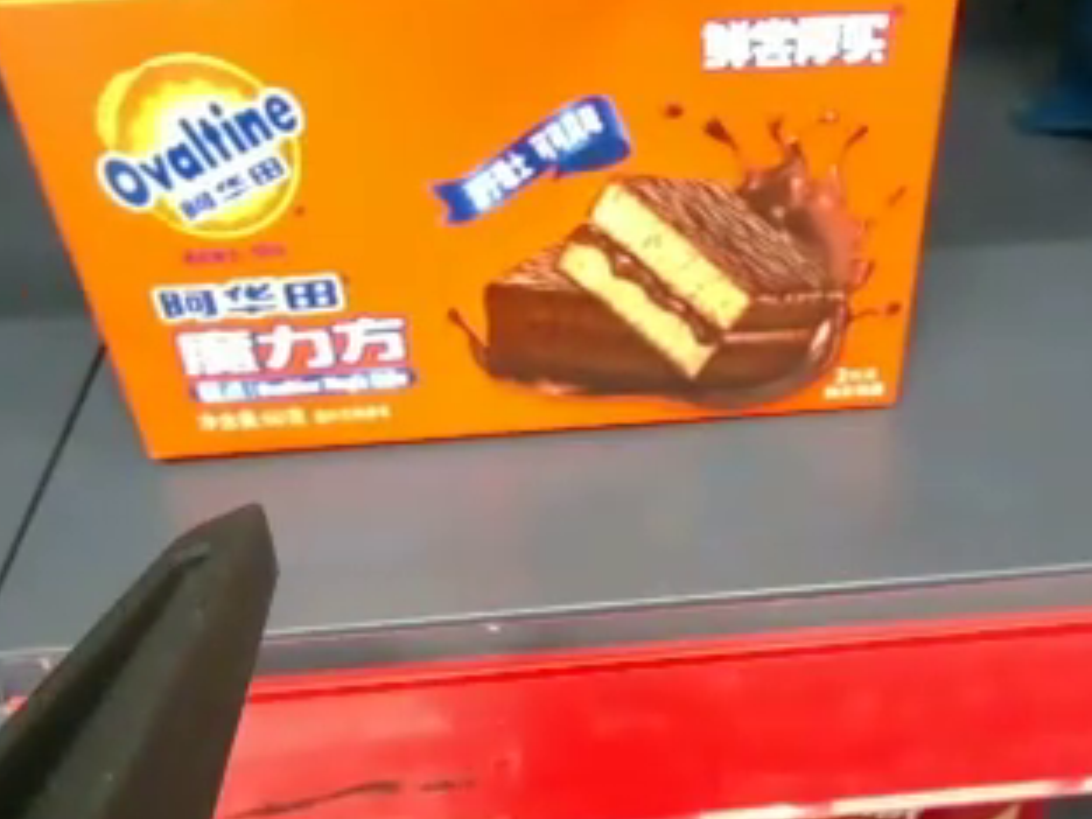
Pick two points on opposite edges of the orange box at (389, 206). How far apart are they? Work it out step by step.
Physical size ≈ 17.1 cm
Endpoints: (50, 206), (925, 206)
Apparent size = 925 − 50 = 875 px
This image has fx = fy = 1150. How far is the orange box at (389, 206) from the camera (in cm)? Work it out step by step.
Depth = focal length × physical size / apparent size = 1150 × 17.1 / 875 = 22.5 cm
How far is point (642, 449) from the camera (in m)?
0.258
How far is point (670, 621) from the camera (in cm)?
22.3
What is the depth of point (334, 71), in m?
0.205
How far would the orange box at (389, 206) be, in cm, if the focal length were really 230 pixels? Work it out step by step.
Depth = focal length × physical size / apparent size = 230 × 17.1 / 875 = 4.5 cm
